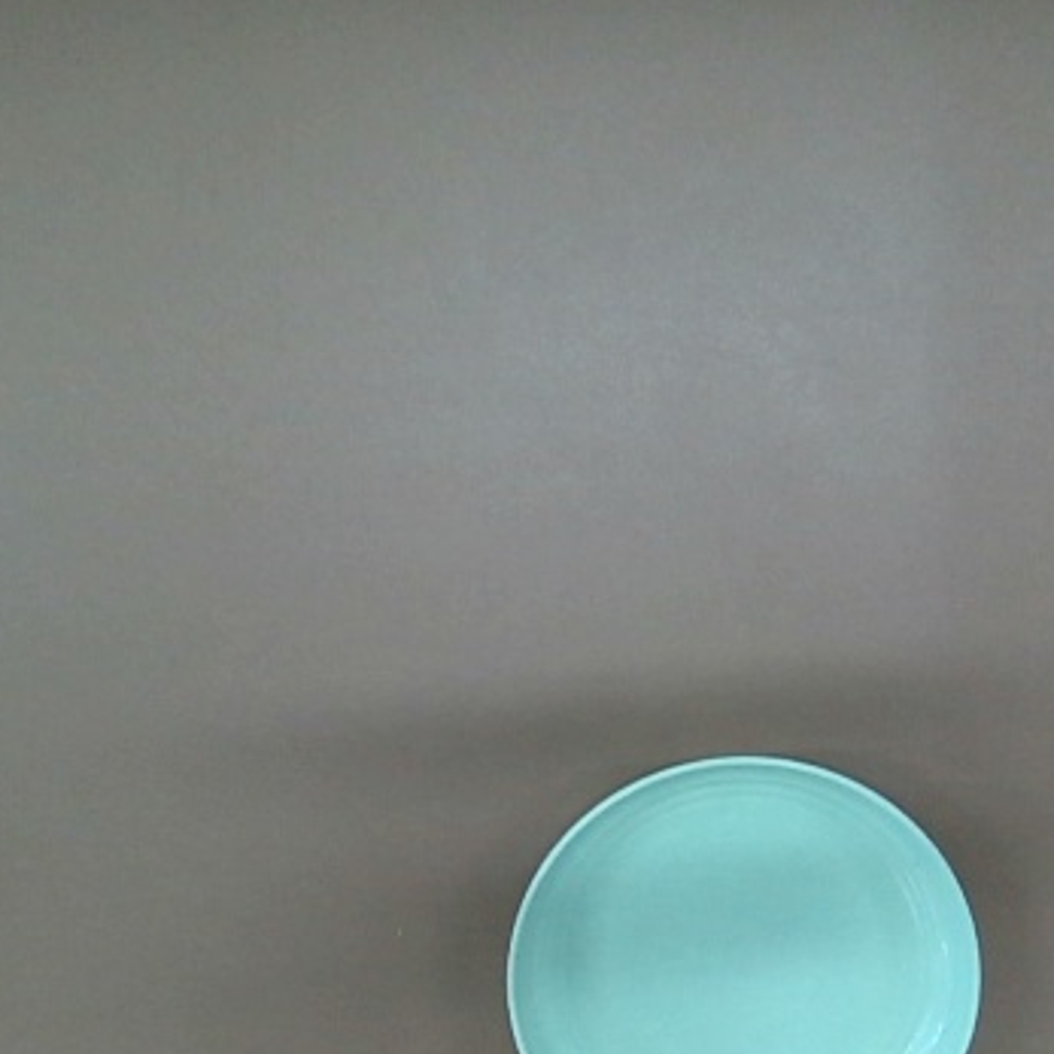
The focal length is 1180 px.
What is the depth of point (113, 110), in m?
0.452
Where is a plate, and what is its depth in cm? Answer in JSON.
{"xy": [748, 952], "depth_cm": 51.1}
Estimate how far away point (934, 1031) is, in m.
0.504
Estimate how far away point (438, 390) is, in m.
0.472
